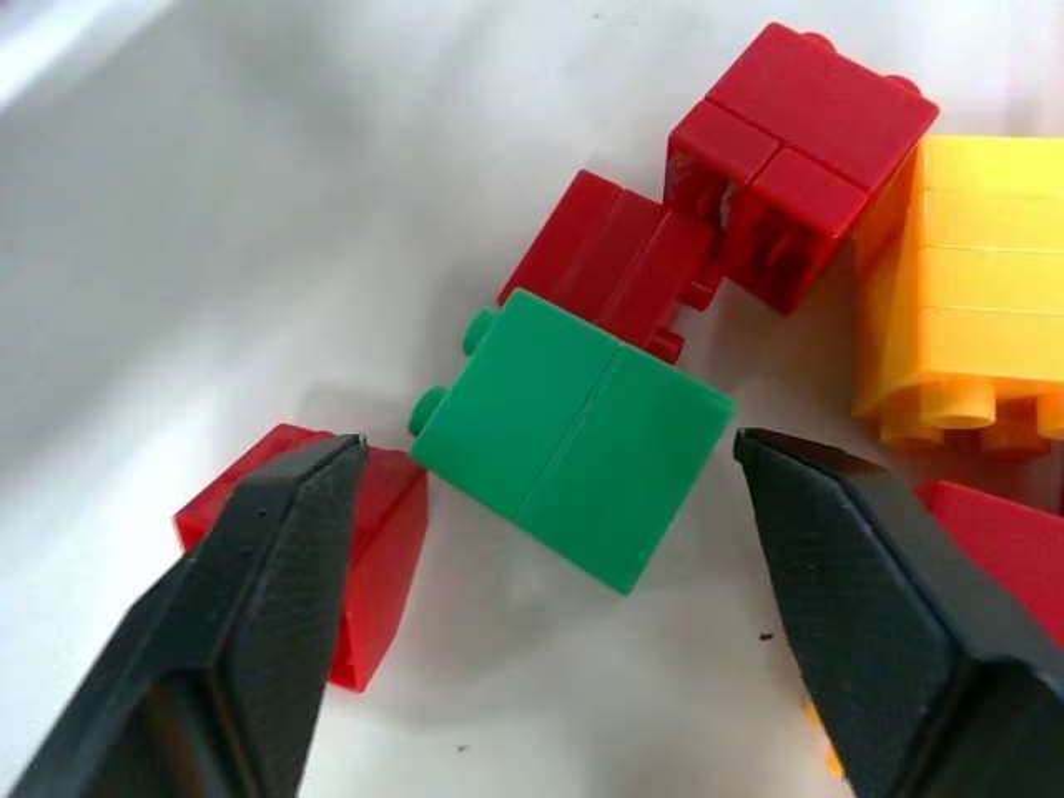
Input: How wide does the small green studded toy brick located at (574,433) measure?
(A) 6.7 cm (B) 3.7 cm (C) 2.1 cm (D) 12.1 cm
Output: B
